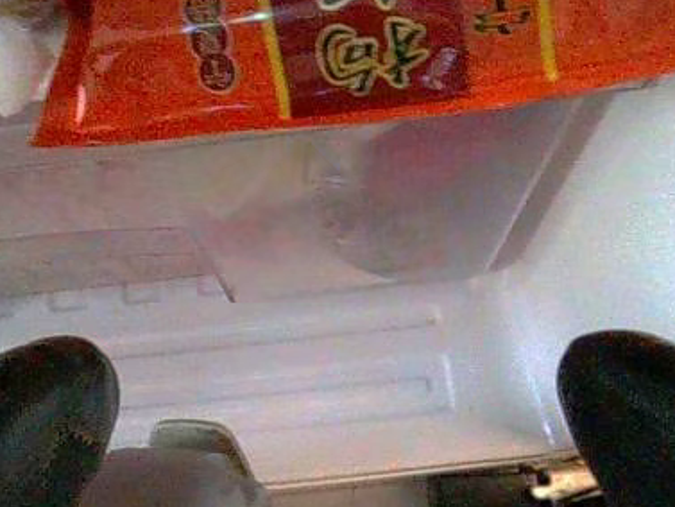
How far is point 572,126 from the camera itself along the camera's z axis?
329 millimetres

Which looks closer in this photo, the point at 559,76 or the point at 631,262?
the point at 559,76

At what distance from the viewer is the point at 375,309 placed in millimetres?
495

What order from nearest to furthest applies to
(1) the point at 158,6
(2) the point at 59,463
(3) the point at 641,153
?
(2) the point at 59,463, (1) the point at 158,6, (3) the point at 641,153

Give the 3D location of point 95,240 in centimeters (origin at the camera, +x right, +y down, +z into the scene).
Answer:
(-13.5, -0.7, 39.7)

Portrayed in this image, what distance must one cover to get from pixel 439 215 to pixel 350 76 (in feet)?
0.663

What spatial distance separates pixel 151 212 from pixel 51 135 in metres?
0.151

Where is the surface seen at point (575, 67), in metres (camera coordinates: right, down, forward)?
(0.067, -0.052, 0.209)

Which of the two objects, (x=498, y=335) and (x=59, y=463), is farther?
(x=498, y=335)

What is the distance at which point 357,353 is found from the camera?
488 millimetres

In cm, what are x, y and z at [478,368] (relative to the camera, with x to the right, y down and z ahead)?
(9.3, 7.6, 48.2)

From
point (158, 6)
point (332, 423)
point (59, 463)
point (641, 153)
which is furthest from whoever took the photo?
point (332, 423)

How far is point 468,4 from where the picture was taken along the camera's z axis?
0.675 ft

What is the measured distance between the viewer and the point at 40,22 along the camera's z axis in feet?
0.673

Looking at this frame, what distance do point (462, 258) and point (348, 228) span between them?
0.094 metres

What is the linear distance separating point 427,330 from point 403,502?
15.1 cm

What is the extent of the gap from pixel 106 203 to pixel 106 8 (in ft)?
0.505

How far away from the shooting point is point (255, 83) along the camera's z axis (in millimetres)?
205

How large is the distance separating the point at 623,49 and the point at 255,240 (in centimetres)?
23.9

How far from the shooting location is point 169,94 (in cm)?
20.6

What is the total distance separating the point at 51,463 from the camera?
0.262 ft

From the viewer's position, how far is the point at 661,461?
0.080 metres

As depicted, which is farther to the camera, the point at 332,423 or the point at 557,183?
the point at 332,423
